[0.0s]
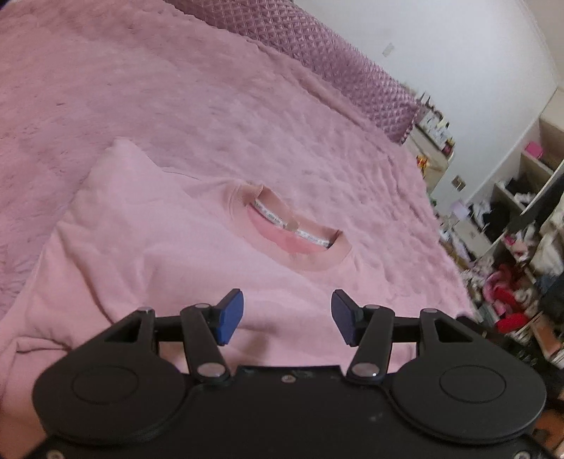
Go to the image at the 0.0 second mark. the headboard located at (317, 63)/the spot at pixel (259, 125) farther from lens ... headboard located at (317, 63)
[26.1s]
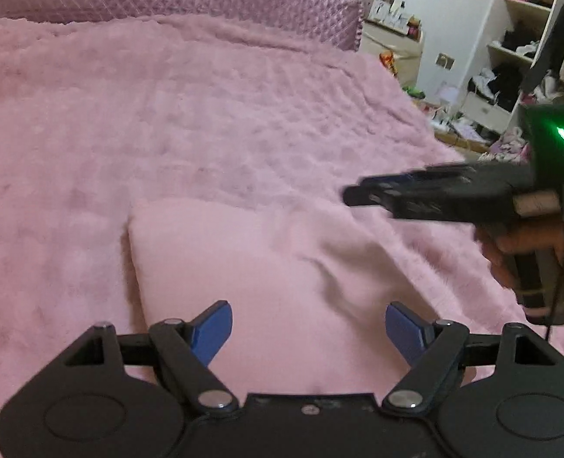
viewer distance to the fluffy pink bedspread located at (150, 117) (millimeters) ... 667
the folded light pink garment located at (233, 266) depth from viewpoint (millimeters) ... 283
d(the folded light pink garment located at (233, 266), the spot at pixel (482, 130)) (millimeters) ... 2597
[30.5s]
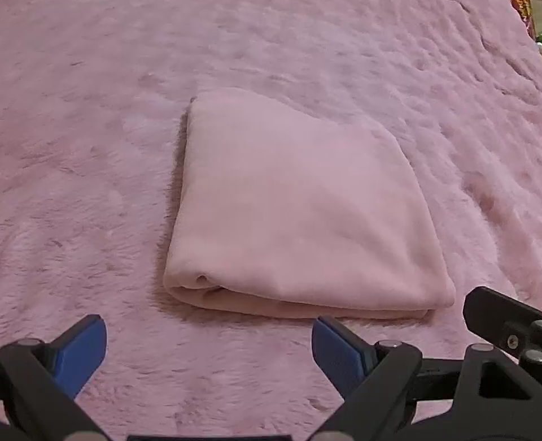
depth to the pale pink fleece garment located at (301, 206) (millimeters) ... 372
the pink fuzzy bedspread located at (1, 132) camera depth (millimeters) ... 462
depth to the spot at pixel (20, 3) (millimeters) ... 825
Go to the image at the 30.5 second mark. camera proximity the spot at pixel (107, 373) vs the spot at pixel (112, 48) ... spot at pixel (107, 373)
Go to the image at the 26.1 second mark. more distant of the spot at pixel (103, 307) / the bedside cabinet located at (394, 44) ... bedside cabinet located at (394, 44)
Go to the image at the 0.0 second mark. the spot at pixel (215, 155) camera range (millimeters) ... 400
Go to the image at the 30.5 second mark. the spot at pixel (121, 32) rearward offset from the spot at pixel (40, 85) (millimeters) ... 193
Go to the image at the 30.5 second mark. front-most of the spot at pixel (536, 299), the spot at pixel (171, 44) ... spot at pixel (536, 299)
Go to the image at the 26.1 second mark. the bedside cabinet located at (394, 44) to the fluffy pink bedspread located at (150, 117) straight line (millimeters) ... 1543
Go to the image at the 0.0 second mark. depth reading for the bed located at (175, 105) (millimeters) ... 448
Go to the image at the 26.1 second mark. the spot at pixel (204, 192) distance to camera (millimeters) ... 484
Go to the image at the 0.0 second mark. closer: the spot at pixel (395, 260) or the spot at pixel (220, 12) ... spot at pixel (395, 260)
